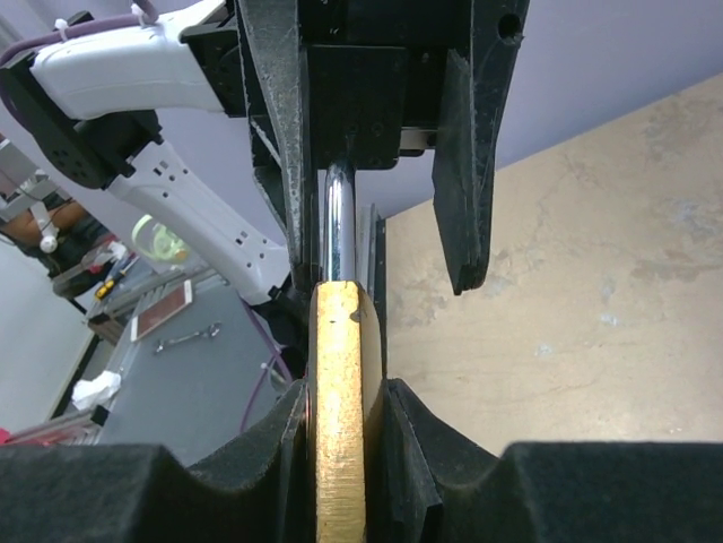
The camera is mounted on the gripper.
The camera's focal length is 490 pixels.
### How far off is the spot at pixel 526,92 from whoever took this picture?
27.2 in.

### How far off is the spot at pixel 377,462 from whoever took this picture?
3.8 in.

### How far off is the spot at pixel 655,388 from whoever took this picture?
16.6 in.

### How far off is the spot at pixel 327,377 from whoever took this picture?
3.9 in.

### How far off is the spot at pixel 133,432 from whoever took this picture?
30.1 in.

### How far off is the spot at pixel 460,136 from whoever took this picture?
6.1 in.

